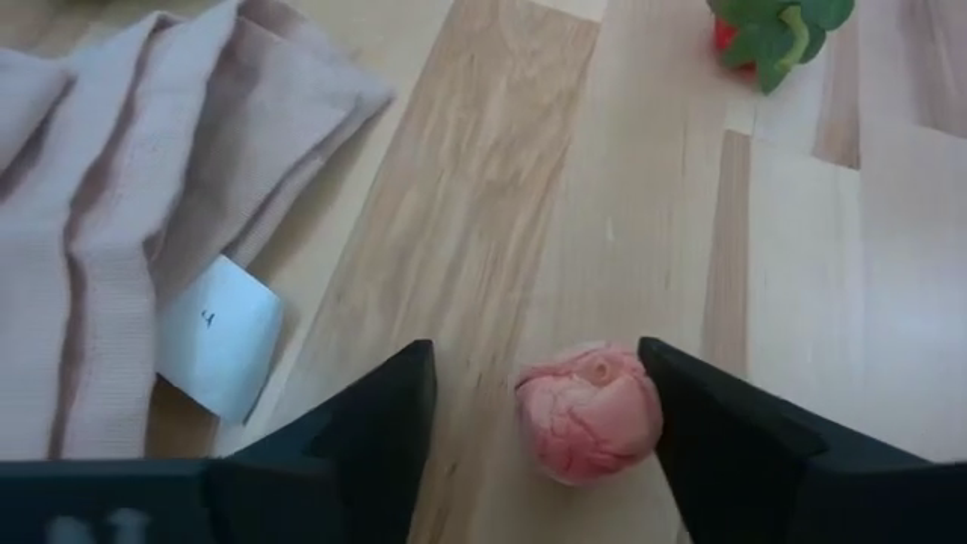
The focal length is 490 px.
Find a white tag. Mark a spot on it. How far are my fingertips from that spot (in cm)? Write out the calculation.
Where the fingertips would meet: pixel (534, 362), depth ~ 11.0 cm
White tag: pixel (222, 316), depth ~ 9.8 cm
Ahead = object depth - fingertip depth = 9.8 - 11.0 = -1.2 cm
Right of the fingertips ~ -6.4 cm
Down from the fingertips ~ -1.1 cm
Total distance = sqrt(ahead**2 + right**2 + down**2) = sqrt((-1.2)**2 + (-6.4)**2 + (-1.1)**2) = 6.6 cm
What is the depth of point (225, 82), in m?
0.108
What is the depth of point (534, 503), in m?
0.104
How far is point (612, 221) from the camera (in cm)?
13.0
